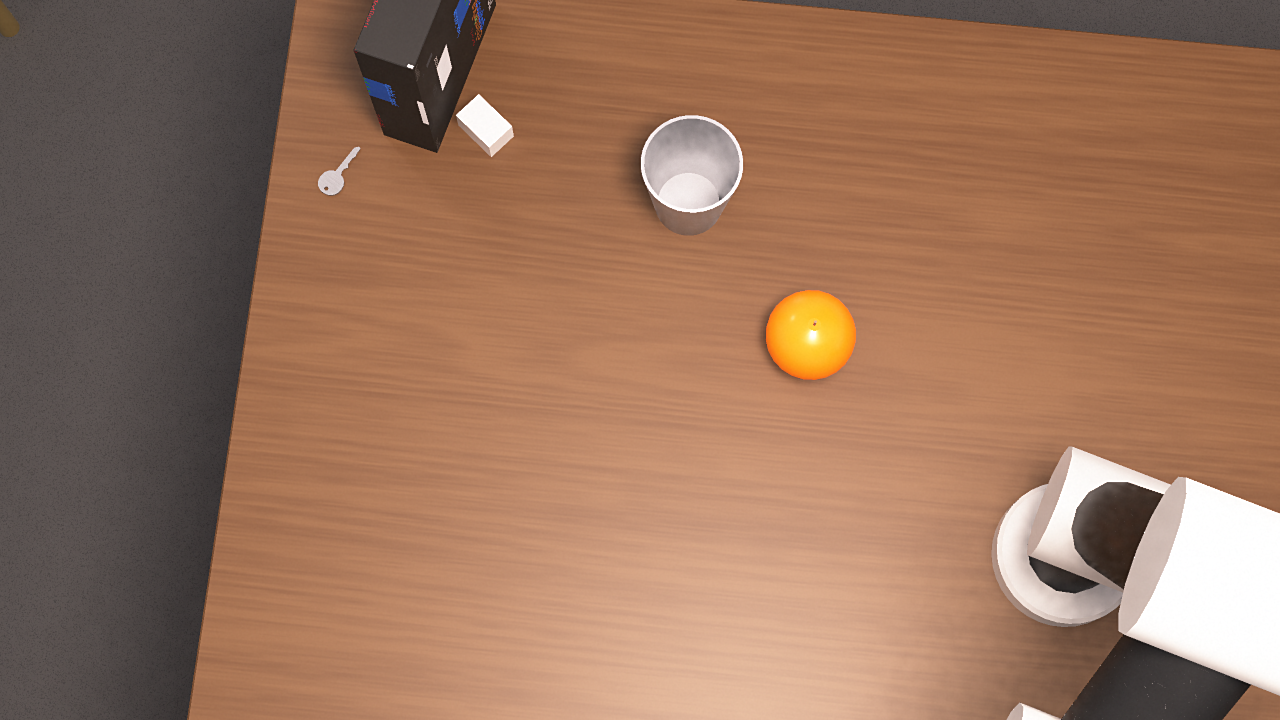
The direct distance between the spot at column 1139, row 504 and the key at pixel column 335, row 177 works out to 0.86 m.
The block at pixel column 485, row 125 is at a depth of 1.84 m.
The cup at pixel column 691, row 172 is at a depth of 1.86 m.
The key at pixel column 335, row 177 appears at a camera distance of 1.86 m.
